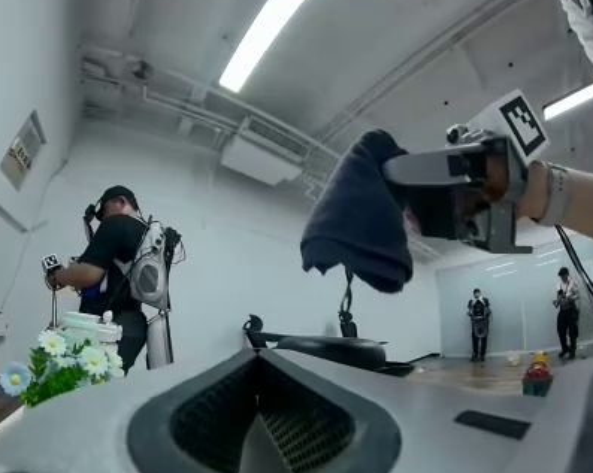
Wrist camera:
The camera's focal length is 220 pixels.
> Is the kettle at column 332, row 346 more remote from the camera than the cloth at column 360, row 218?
no
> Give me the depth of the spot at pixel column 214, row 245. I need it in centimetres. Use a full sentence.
The distance from the camera to the spot at pixel column 214, row 245 is 258.7 cm.
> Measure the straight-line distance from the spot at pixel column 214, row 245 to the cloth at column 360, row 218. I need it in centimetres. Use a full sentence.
The 3D distance between the spot at pixel column 214, row 245 and the cloth at column 360, row 218 comes to 261.4 cm.
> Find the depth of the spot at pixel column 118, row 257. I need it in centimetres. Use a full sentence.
Along the camera's viewing axis, the spot at pixel column 118, row 257 is 75.7 cm out.
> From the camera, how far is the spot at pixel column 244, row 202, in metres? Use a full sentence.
Measured from the camera, the spot at pixel column 244, row 202 is 3.042 m away.
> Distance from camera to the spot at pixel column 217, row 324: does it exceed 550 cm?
no
